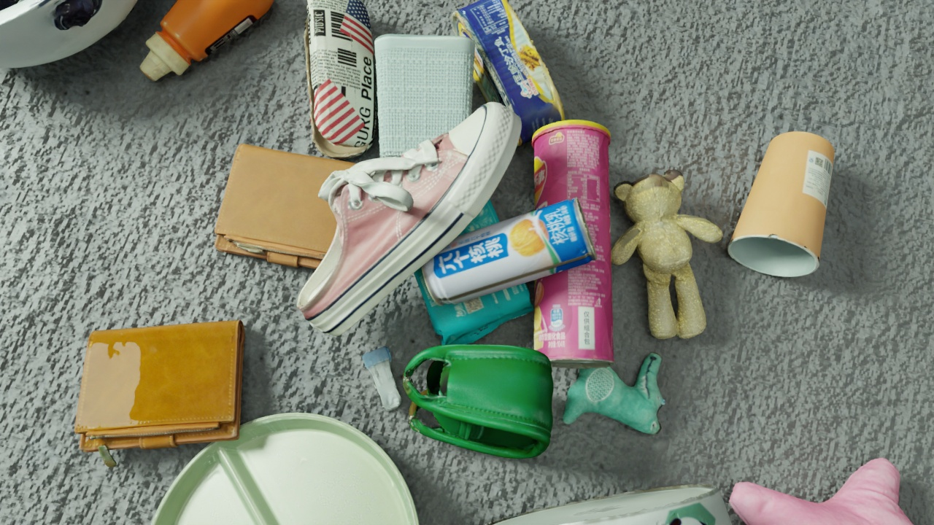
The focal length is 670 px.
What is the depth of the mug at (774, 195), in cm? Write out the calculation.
Endpoints: (819, 135), (764, 274)
True span ≈ 14.1 cm
Span in pixels = √((819 - 764)² + (274 - 135)²) = 149 px
Depth = focal length · true span / span in pixels = 670 · 14.1 / 149 = 63.4 cm
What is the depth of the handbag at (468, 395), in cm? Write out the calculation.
Endpoints: (402, 384), (552, 384)
True span ≈ 12.3 cm
Span in pixels = 552 - 402 = 150 px
Depth = focal length · true span / span in pixels = 670 · 12.3 / 150 = 54.9 cm
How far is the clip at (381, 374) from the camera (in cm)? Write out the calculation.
Endpoints: (373, 350), (396, 408)
True span ≈ 5.6 cm
Span in pixels = √((396 - 373)² + (408 - 350)²) = 62 px
Depth = focal length · true span / span in pixels = 670 · 5.6 / 62 = 60.5 cm
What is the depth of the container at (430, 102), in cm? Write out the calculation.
Endpoints: (397, 34), (397, 156)
True span ≈ 11.3 cm
Span in pixels = 156 - 34 = 122 px
Depth = focal length · true span / span in pixels = 670 · 11.3 / 122 = 62.1 cm
